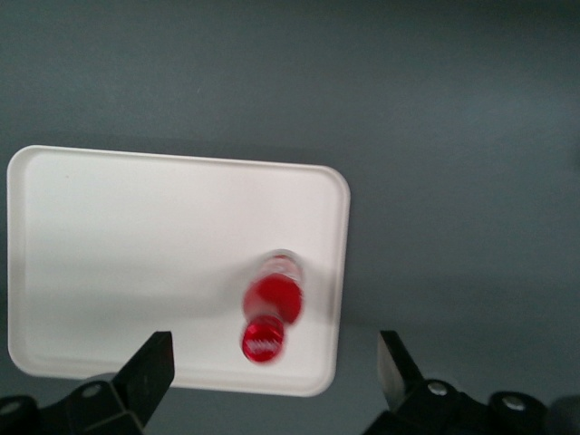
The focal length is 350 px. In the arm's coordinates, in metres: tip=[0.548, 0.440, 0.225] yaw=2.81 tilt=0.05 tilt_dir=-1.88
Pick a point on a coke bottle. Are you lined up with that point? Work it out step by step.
Coke bottle: at (272, 303)
Spot straight below the gripper: (287, 247)
Error right in the image ≈ -0.008 m
Error up in the image ≈ -0.017 m
Image right, in the arm's axes = (cos(yaw), sin(yaw)) = (cos(2.81), sin(2.81)) = (-0.946, 0.326)
Image up, in the arm's axes = (-sin(yaw), cos(yaw)) = (-0.326, -0.946)
Move = error right × image right + error up × image up = -0.008 × (-0.946, 0.326) + (-0.017) × (-0.326, -0.946) = (0.013, 0.013) m
New position = tip + move = (0.548, 0.440) + (0.013, 0.013) = (0.561, 0.453) m
Distance to move = √(0.013² + 0.013²) = 0.018 m
Lined up (within 0.02 m)? 0.018 < 0.02, so yes
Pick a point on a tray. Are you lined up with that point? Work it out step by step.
Tray: at (135, 245)
Spot straight below the gripper: (287, 247)
Error right in the image ≈ -0.173 m
Error up in the image ≈ 0.006 m
Image right, in the arm's axes = (cos(yaw), sin(yaw)) = (cos(2.81), sin(2.81)) = (-0.946, 0.326)
Image up, in the arm's axes = (-sin(yaw), cos(yaw)) = (-0.326, -0.946)
Move = error right × image right + error up × image up = -0.173 × (-0.946, 0.326) + 0.006 × (-0.326, -0.946) = (0.162, -0.062) m
New position = tip + move = (0.548, 0.440) + (0.162, -0.062) = (0.710, 0.378) m
Distance to move = √(0.162² + (-0.062)²) = 0.173 m
Lined up (within 0.02 m)? 0.173 ≥ 0.02, so no
